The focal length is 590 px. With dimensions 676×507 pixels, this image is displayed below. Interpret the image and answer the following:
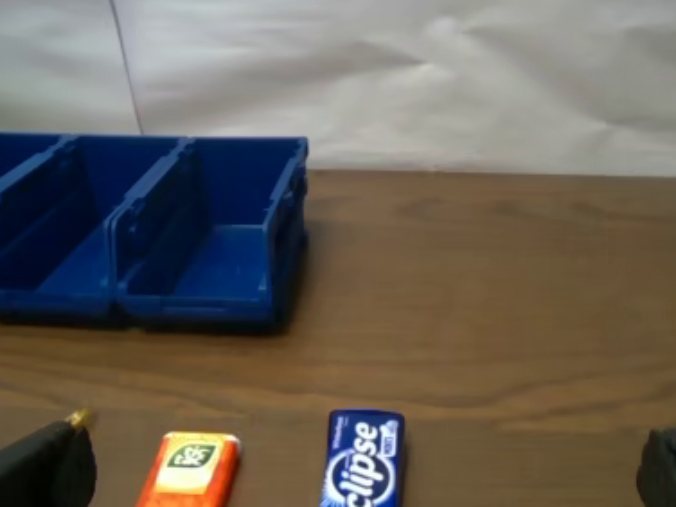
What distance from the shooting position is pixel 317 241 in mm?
501

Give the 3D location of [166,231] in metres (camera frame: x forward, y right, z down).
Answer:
(0.426, -0.121, -0.016)

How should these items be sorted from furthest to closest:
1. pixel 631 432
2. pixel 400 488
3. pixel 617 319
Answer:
pixel 617 319 → pixel 631 432 → pixel 400 488

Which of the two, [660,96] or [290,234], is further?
[660,96]

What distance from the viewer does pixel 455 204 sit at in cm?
55.4

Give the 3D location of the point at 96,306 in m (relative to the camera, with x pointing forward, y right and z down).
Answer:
(0.381, -0.152, 0.033)

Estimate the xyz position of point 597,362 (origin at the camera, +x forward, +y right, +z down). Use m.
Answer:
(0.360, 0.163, 0.068)

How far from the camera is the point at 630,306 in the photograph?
0.407 m

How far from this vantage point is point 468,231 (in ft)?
1.670

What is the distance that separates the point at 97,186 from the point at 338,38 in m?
0.250

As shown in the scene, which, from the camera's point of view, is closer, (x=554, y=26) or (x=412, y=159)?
(x=554, y=26)

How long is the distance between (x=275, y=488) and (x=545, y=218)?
1.157 feet

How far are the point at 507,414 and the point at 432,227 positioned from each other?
22.3cm

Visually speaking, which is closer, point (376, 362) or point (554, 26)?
point (376, 362)

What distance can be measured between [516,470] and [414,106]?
0.375 m

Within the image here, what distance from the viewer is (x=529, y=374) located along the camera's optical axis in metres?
0.353

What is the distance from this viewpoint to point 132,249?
382mm

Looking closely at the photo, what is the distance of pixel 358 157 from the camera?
607mm

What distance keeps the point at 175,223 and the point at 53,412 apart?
0.155 meters

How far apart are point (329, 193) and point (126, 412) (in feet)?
1.002

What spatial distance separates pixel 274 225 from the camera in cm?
37.3

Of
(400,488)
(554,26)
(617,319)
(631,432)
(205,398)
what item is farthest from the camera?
(554,26)

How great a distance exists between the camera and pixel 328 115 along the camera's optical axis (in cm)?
58.5
